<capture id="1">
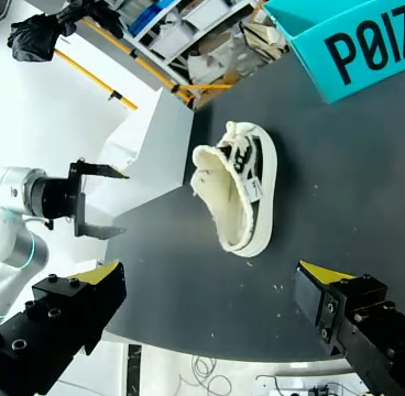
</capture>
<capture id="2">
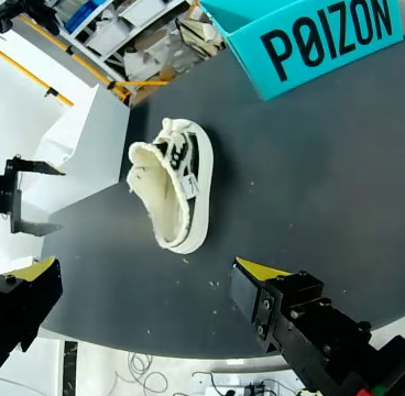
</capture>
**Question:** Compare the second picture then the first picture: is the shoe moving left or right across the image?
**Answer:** Right.

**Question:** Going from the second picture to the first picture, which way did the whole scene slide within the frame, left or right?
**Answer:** Right.

